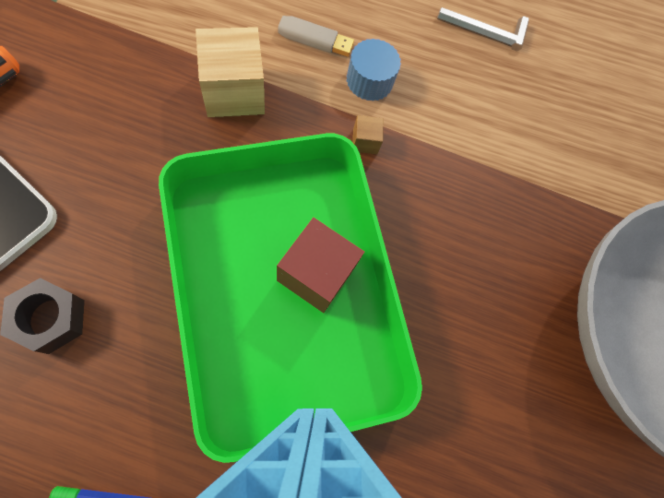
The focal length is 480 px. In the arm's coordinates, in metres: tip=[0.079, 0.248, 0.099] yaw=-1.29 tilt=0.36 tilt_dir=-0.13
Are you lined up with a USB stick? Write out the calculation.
USB stick: at (314, 35)
Spot straight below the gripper: (296, 414)
Gap right in the image ≈ 0.010 m
Gap up in the image ≈ 0.241 m
Image right, in the arm's axes = (cos(yaw), sin(yaw)) = (cos(-1.29), sin(-1.29)) = (0.277, -0.961)
Image up, in the arm's axes = (-sin(yaw), cos(yaw)) = (0.961, 0.277)
Move = gap right × image right + gap up × image up = 0.010 × (0.277, -0.961) + 0.241 × (0.961, 0.277) = (0.234, 0.057) m
Target = tip + move = (0.079, 0.248) + (0.234, 0.057) = (0.313, 0.305) m
Distance to move = √(0.234² + 0.057²) = 0.241 m
Lined up (within 0.02 m)? 0.241 ≥ 0.02, so no
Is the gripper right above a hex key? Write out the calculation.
Hex key: at (487, 29)
Spot straight below the gripper: (296, 414)
Gap right in the image ≈ 0.134 m
Gap up in the image ≈ 0.258 m
Image right, in the arm's axes = (cos(yaw), sin(yaw)) = (cos(-1.29), sin(-1.29)) = (0.277, -0.961)
Image up, in the arm's axes = (-sin(yaw), cos(yaw)) = (0.961, 0.277)
Move = gap right × image right + gap up × image up = 0.134 × (0.277, -0.961) + 0.258 × (0.961, 0.277) = (0.285, -0.057) m
Target = tip + move = (0.079, 0.248) + (0.285, -0.057) = (0.364, 0.191) m
Distance to move = √(0.285² + (-0.057)²) = 0.291 m
Lined up (within 0.02 m)? 0.291 ≥ 0.02, so no
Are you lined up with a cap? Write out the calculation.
Cap: at (373, 69)
Spot straight below the gripper: (296, 414)
Gap right in the image ≈ 0.046 m
Gap up in the image ≈ 0.206 m
Image right, in the arm's axes = (cos(yaw), sin(yaw)) = (cos(-1.29), sin(-1.29)) = (0.277, -0.961)
Image up, in the arm's axes = (-sin(yaw), cos(yaw)) = (0.961, 0.277)
Move = gap right × image right + gap up × image up = 0.046 × (0.277, -0.961) + 0.206 × (0.961, 0.277) = (0.211, 0.013) m
Target = tip + move = (0.079, 0.248) + (0.211, 0.013) = (0.290, 0.261) m
Distance to move = √(0.211² + 0.013²) = 0.211 m
Lined up (within 0.02 m)? 0.211 ≥ 0.02, so no
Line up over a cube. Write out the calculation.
Cube: at (368, 134)
Spot straight below the gripper: (296, 414)
Gap right in the image ≈ 0.043 m
Gap up in the image ≈ 0.163 m
Image right, in the arm's axes = (cos(yaw), sin(yaw)) = (cos(-1.29), sin(-1.29)) = (0.277, -0.961)
Image up, in the arm's axes = (-sin(yaw), cos(yaw)) = (0.961, 0.277)
Move = gap right × image right + gap up × image up = 0.043 × (0.277, -0.961) + 0.163 × (0.961, 0.277) = (0.169, 0.004) m
Target = tip + move = (0.079, 0.248) + (0.169, 0.004) = (0.248, 0.252) m
Distance to move = √(0.169² + 0.004²) = 0.169 m
Lined up before moving (within 0.02 m)? 0.169 ≥ 0.02, so no
